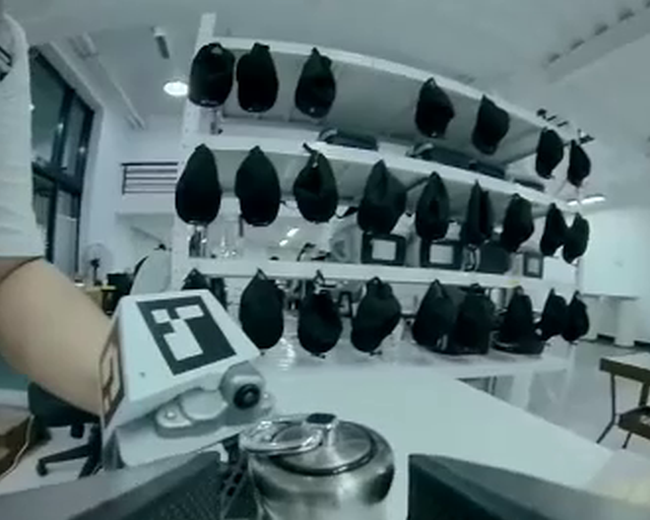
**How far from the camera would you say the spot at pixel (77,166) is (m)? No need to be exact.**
4.90 m

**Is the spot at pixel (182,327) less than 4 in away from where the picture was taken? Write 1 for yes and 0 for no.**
0

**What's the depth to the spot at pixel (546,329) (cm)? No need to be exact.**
124 cm

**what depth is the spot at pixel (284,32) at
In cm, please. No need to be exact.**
194 cm

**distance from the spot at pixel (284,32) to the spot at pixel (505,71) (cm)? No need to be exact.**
173 cm

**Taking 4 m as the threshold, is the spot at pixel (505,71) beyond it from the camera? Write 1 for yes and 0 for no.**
0

